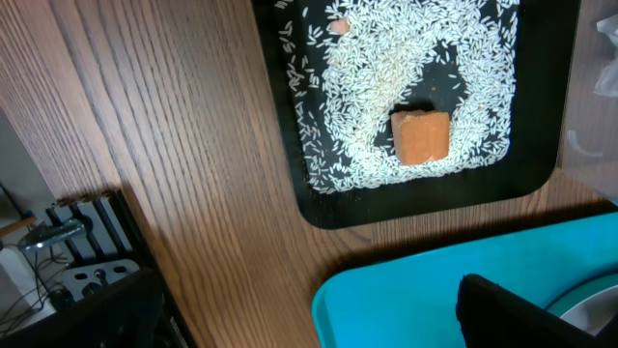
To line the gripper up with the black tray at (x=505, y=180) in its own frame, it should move 165 millimetres right and 47 millimetres down.
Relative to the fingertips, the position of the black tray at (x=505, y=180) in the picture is higher.
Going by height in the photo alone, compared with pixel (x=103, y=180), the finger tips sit lower.
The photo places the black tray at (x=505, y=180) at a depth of 263 millimetres.
